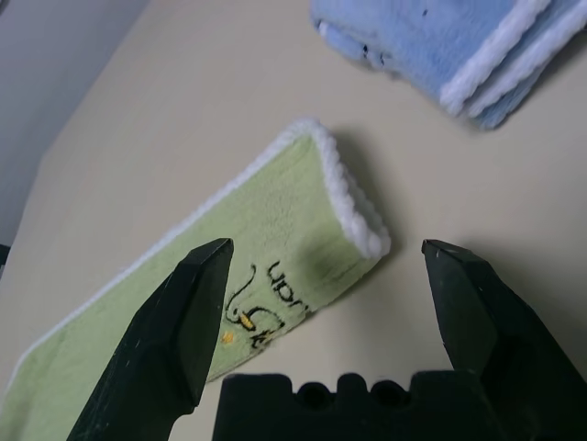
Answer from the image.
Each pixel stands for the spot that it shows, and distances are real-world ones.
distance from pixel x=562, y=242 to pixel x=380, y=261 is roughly 6.9 centimeters
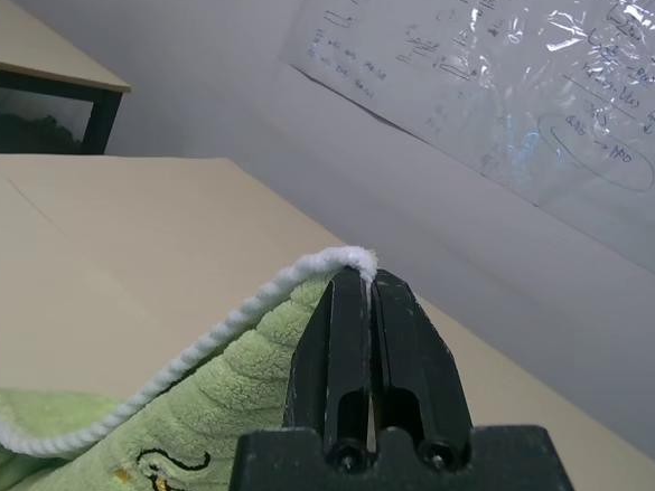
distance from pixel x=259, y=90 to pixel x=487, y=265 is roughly 91.1 centimeters
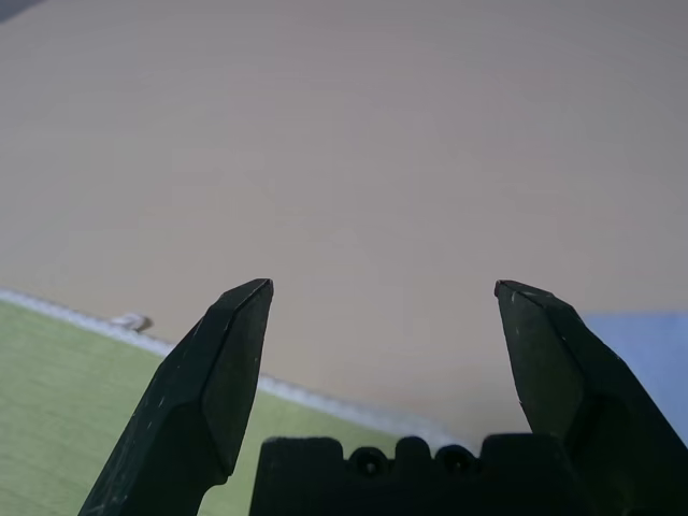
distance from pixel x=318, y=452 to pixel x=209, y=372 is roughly 2.7 centimeters
